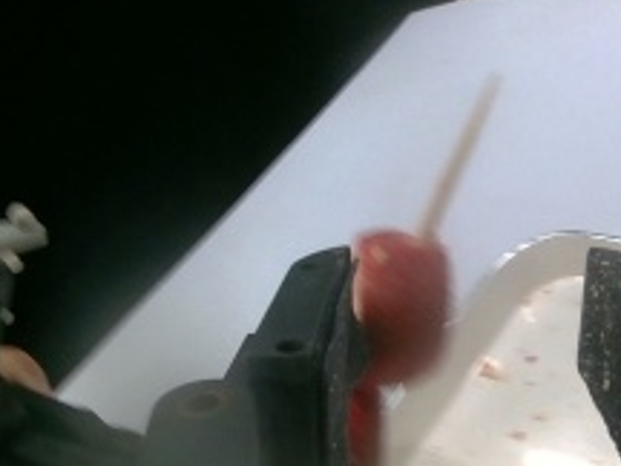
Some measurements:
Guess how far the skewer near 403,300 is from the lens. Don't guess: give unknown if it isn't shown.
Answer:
129 mm
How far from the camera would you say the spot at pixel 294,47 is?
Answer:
1094 mm
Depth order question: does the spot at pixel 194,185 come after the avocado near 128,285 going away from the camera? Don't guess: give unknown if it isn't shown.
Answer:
unknown
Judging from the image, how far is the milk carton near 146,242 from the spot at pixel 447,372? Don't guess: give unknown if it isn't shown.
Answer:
unknown
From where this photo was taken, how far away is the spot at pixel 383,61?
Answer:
542 mm
